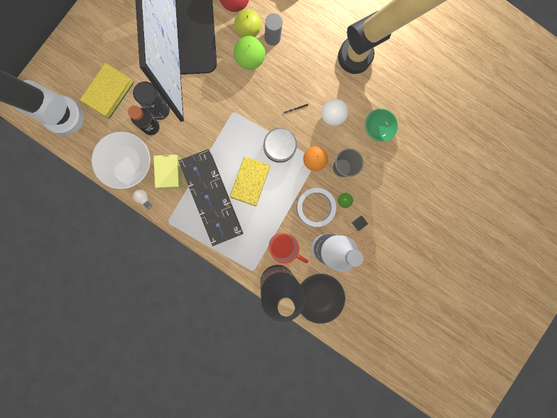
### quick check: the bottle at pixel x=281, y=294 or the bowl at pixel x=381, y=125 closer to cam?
Depth-wise, of the bottle at pixel x=281, y=294 and the bowl at pixel x=381, y=125, the nearer is the bottle.

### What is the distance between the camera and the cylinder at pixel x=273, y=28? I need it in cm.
From where the picture was taken, the cylinder at pixel x=273, y=28 is about 93.6 centimeters away.

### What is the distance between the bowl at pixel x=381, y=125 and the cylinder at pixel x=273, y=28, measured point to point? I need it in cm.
The distance of the bowl at pixel x=381, y=125 from the cylinder at pixel x=273, y=28 is about 36.6 centimeters.

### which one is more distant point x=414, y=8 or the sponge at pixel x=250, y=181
Comparing the sponge at pixel x=250, y=181 and point x=414, y=8, the more distant object is the sponge at pixel x=250, y=181.

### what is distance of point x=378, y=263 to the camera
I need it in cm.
Point x=378, y=263 sits 100.7 centimeters from the camera.

